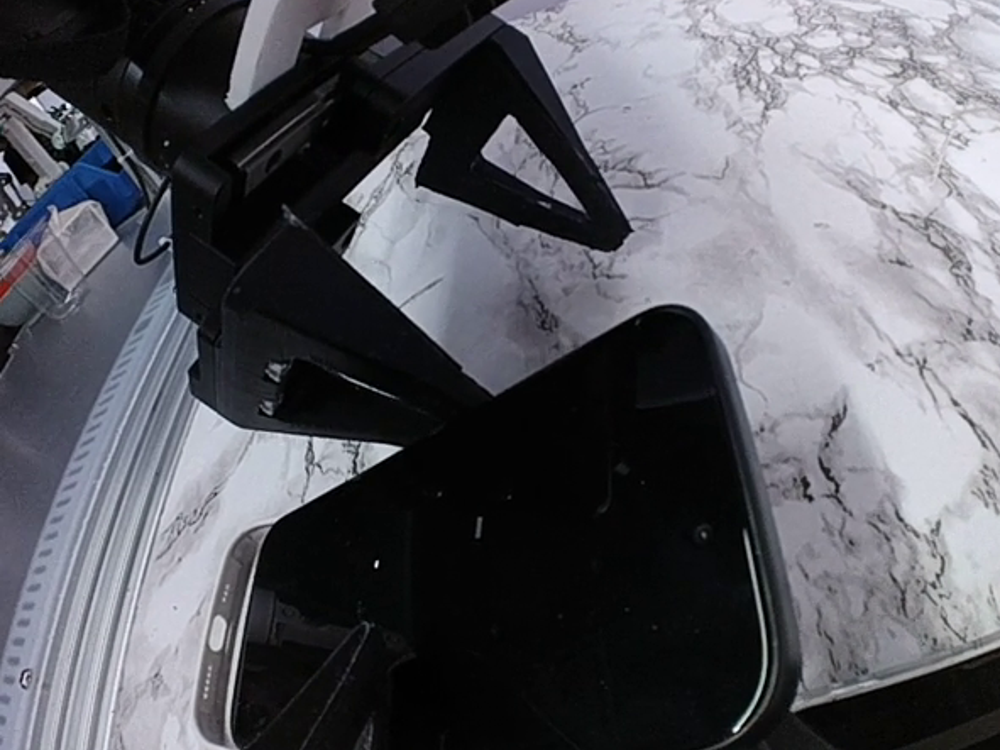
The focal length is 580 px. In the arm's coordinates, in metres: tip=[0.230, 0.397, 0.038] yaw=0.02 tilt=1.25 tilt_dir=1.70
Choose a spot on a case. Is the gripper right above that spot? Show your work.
Case: pixel (229, 637)
Spot straight below the gripper: (534, 655)
Gap right in the image ≈ -0.111 m
Gap up in the image ≈ 0.017 m
Image right, in the arm's axes = (cos(yaw), sin(yaw)) = (cos(0.02), sin(0.02)) = (1.000, 0.020)
Image up, in the arm's axes = (-sin(yaw), cos(yaw)) = (-0.020, 1.000)
Move = gap right × image right + gap up × image up = -0.111 × (1.000, 0.020) + 0.017 × (-0.020, 1.000) = (-0.111, 0.015) m
Target = tip + move = (0.230, 0.397) + (-0.111, 0.015) = (0.119, 0.412) m
Length of the move = √((-0.111)² + 0.015²) = 0.112 m
Lined up (within 0.02 m)? 0.112 ≥ 0.02, so no
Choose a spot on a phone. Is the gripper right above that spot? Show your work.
Phone: pixel (576, 535)
Spot straight below the gripper: (534, 655)
Gap right in the image ≈ 0.012 m
Gap up in the image ≈ 0.017 m
Image right, in the arm's axes = (cos(yaw), sin(yaw)) = (cos(0.02), sin(0.02)) = (1.000, 0.020)
Image up, in the arm's axes = (-sin(yaw), cos(yaw)) = (-0.020, 1.000)
Move = gap right × image right + gap up × image up = 0.012 × (1.000, 0.020) + 0.017 × (-0.020, 1.000) = (0.012, 0.017) m
Target = tip + move = (0.230, 0.397) + (0.012, 0.017) = (0.242, 0.414) m
Length of the move = √(0.012² + 0.017²) = 0.021 m
Lined up (within 0.02 m)? 0.021 ≥ 0.02, so no
